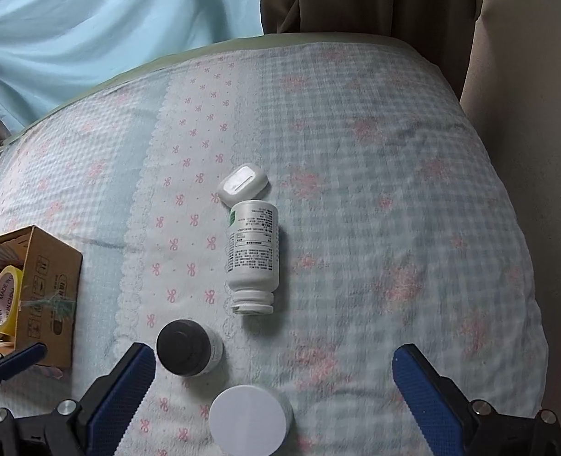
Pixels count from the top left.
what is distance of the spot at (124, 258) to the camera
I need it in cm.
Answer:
Roughly 32 cm.
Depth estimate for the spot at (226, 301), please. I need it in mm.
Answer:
Maybe 278 mm.
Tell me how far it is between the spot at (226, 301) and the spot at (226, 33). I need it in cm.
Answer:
Approximately 81 cm.
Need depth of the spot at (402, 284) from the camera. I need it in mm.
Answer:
256 mm or so.
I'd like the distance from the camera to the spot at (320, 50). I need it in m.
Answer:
The camera is 0.45 m from the spot at (320, 50).
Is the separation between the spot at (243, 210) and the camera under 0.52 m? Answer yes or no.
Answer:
Yes
